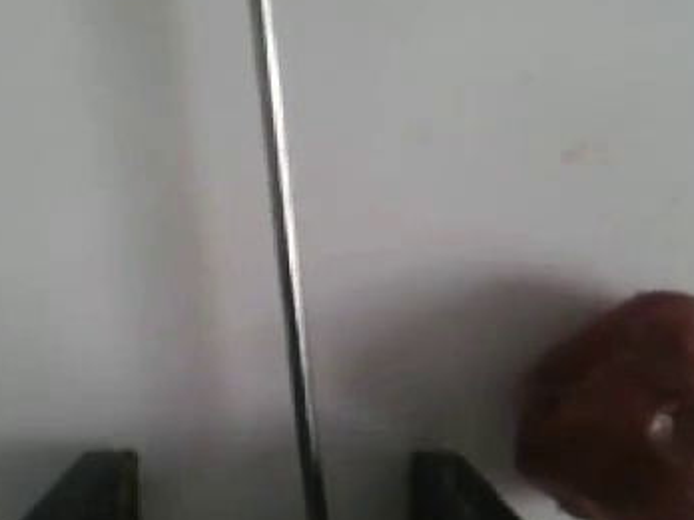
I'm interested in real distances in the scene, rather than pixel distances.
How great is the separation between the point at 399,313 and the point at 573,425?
0.024 m

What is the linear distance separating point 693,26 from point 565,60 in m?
0.014

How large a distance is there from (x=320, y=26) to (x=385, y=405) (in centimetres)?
4.6

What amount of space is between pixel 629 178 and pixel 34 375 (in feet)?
0.244

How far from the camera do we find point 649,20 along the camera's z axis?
0.113 metres

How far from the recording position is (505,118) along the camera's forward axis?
114mm

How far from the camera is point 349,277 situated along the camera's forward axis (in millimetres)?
118

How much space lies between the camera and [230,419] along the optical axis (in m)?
0.121

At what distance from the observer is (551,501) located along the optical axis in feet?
0.382

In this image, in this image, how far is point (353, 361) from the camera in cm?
12.0

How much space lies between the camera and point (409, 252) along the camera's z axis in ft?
0.385

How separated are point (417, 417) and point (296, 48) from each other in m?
0.047

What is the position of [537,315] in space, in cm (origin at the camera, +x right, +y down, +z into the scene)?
(2.3, 0.7, 12.1)

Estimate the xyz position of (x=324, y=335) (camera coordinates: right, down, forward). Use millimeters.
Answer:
(-3, 9, 119)

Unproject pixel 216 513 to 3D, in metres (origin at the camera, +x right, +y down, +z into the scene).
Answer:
(-0.017, 0.032, 0.124)

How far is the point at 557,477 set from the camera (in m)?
0.110

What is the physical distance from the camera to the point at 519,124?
0.376 ft

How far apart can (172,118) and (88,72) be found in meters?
0.011
